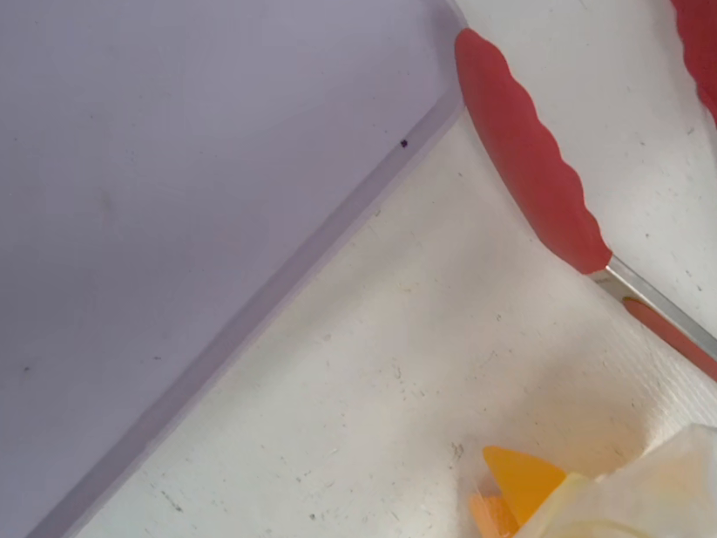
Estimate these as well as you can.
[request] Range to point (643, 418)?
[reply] 23.6 centimeters
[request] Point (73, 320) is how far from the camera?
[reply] 21.2 centimeters
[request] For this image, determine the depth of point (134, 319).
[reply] 21.5 centimeters
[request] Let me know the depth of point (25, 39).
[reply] 21.5 centimeters
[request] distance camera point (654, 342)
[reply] 23.8 centimeters
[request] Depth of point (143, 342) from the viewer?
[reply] 21.5 centimeters
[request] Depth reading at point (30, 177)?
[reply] 21.3 centimeters
